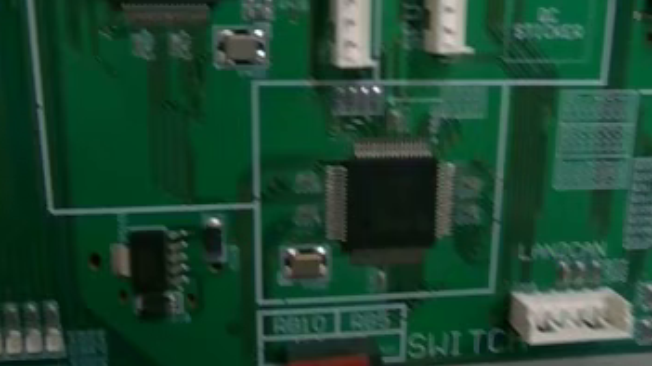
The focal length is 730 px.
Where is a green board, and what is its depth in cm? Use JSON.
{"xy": [569, 134], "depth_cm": 7.9}
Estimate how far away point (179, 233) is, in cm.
7.5
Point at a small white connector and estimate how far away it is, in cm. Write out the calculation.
Location: (560, 316)
Opposite edges: (509, 320), (632, 314)
Apparent size = sqrt((632 - 509)^2 + (320 - 314)^2) = 123 px
True size: about 1.3 cm
Distance from the camera = focal length * true size / apparent size = 730 * 1.3 / 123 = 7.7 cm
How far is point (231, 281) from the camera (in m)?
0.078
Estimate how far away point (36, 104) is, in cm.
7.0
